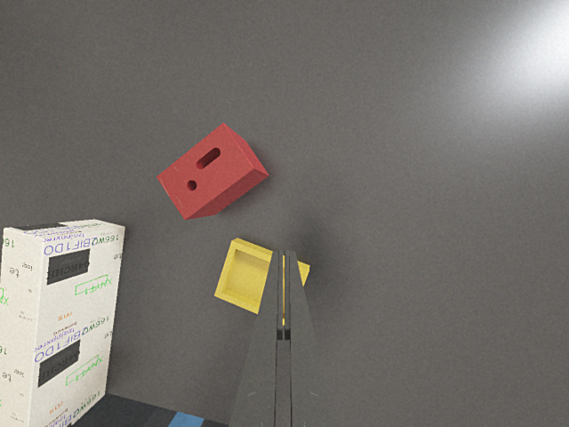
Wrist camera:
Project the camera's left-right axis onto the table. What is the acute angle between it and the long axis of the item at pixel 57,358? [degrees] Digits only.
79
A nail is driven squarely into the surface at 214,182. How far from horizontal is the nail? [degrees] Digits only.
90
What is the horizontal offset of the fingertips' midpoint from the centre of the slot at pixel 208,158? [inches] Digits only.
3
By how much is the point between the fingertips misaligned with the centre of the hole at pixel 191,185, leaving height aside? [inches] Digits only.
3
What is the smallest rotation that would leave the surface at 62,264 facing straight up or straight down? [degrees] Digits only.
90
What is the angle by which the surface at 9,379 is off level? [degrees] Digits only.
0
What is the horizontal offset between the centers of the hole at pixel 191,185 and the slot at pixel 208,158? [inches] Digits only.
1
